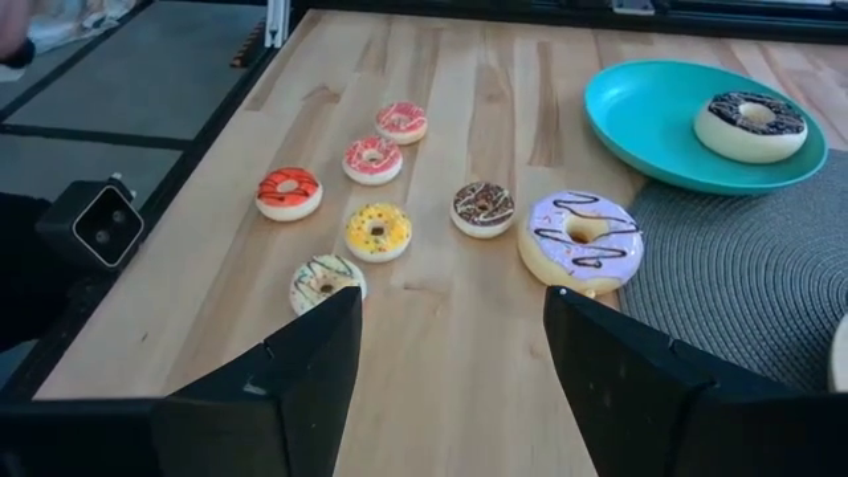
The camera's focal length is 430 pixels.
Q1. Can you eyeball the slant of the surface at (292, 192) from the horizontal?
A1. roughly 3°

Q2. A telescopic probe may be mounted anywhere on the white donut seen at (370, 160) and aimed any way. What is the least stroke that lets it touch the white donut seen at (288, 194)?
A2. roughly 1 in

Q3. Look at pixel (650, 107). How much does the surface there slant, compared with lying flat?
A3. roughly 2°

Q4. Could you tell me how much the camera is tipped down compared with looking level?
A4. roughly 50°

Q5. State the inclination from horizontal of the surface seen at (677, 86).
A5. roughly 27°

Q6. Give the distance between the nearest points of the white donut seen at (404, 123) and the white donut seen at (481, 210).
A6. roughly 3 in

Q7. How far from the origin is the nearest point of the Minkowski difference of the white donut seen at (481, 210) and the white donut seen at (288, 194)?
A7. roughly 4 in

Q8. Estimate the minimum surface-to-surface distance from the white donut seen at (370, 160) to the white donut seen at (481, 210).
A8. roughly 2 in

